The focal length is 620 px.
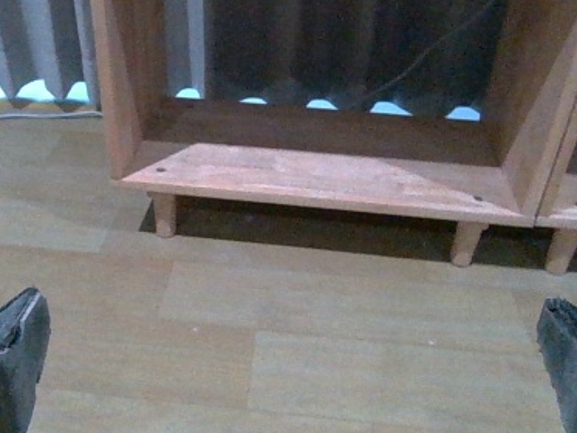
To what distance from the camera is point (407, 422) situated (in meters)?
0.729

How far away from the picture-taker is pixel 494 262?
973mm

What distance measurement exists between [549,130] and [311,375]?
1.411 feet

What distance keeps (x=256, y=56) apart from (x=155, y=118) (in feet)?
0.657

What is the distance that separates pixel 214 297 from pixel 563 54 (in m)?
0.540

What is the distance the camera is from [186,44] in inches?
40.18

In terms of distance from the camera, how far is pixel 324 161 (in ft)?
3.113

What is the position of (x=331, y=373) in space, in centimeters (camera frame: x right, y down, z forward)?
(5.2, 19.3, 77.7)

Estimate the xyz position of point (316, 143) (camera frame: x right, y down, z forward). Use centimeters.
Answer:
(4.3, -11.7, 98.2)

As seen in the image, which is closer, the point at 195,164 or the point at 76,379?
the point at 76,379

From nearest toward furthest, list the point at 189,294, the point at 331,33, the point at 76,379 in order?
the point at 76,379 → the point at 189,294 → the point at 331,33

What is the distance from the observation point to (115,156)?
0.867 metres

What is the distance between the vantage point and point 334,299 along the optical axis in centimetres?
88.0

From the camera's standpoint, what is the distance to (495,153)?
0.977 m

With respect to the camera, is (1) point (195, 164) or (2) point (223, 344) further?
(1) point (195, 164)

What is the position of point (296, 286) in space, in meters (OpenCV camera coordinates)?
(0.010, 0.100, 0.894)

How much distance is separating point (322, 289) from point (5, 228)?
50.5 centimetres

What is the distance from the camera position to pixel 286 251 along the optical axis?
955mm

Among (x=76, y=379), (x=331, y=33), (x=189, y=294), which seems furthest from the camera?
(x=331, y=33)

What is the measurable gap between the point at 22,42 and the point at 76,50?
0.413ft

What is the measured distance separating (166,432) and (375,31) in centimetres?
68.6

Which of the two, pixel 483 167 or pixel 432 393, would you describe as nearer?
pixel 432 393

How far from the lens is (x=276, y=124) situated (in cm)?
100.8
